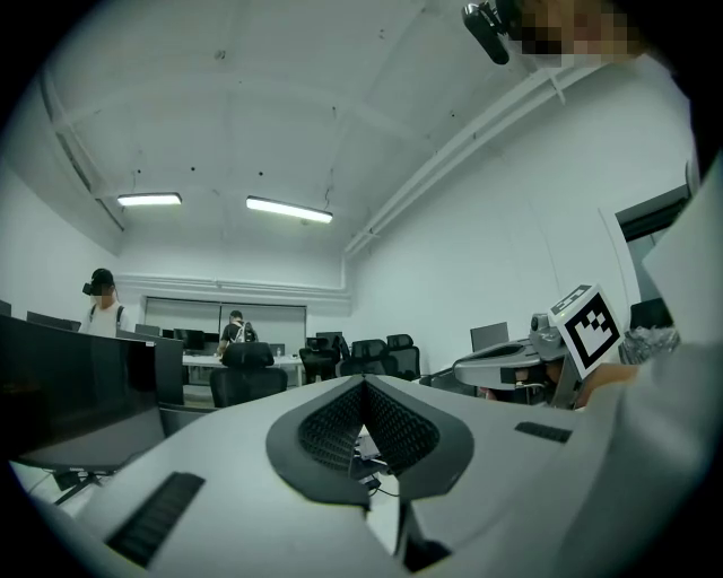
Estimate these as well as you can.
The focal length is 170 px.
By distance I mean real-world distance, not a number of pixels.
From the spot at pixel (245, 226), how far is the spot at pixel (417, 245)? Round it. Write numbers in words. Eleven feet
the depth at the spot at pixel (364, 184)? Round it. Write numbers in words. Eight feet
